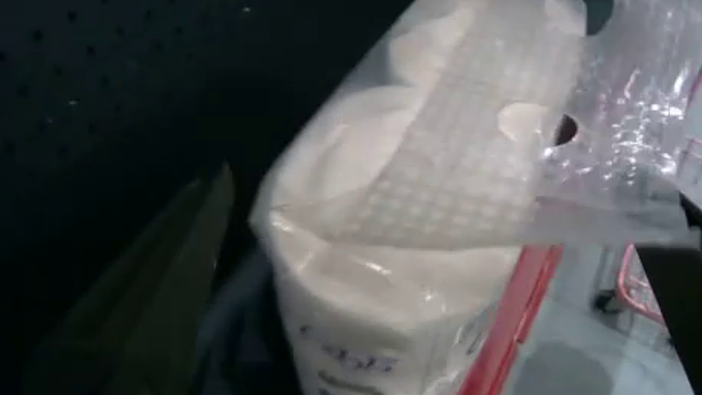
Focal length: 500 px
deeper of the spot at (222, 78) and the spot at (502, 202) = the spot at (222, 78)
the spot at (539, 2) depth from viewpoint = 0.167 m
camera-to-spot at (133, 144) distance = 0.384 m
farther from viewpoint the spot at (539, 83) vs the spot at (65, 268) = the spot at (65, 268)
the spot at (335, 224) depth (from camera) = 0.131 m
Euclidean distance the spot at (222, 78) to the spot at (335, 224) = 0.322 m
